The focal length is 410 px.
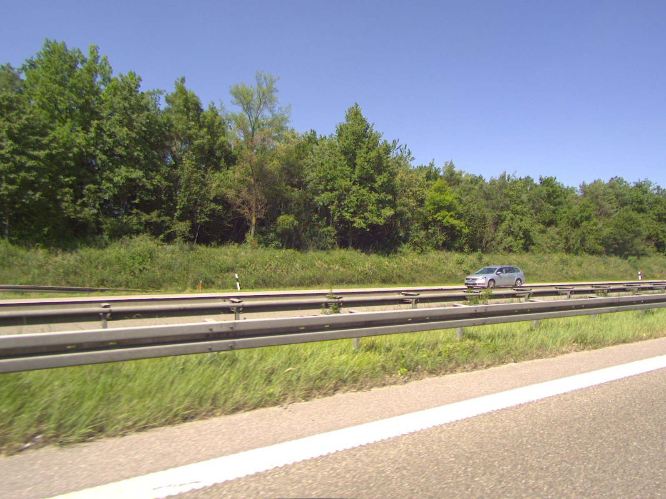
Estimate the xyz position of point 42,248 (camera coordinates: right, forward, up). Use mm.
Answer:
(-17425, 23829, 91)

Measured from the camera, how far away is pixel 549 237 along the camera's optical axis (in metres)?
55.8

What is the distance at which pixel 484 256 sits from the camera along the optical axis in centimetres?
4182

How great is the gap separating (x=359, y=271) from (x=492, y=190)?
110ft

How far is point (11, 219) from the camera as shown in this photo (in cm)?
2464

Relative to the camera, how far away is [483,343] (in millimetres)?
6167

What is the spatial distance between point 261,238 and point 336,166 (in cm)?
1093

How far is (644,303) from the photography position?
31.1 ft

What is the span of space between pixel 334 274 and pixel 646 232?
65.0 metres

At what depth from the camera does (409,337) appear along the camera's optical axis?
6143 millimetres

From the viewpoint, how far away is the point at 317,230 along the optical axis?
36.8 metres

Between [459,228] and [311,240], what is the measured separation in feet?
63.7

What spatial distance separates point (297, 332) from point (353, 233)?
37.0 meters

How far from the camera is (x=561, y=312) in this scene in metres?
7.55

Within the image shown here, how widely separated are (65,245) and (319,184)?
69.6 feet

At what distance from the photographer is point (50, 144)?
81.7ft

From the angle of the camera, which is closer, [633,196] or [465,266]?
[465,266]

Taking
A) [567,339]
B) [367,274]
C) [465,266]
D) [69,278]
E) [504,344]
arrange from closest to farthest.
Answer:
[504,344], [567,339], [69,278], [367,274], [465,266]

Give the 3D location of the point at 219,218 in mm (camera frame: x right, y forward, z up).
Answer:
(-9889, 35238, 2601)

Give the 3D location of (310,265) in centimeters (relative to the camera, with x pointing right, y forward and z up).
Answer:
(-171, 3082, -118)

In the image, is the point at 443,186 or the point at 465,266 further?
the point at 443,186

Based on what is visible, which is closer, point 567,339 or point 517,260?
point 567,339

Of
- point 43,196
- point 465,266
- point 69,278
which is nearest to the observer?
point 69,278
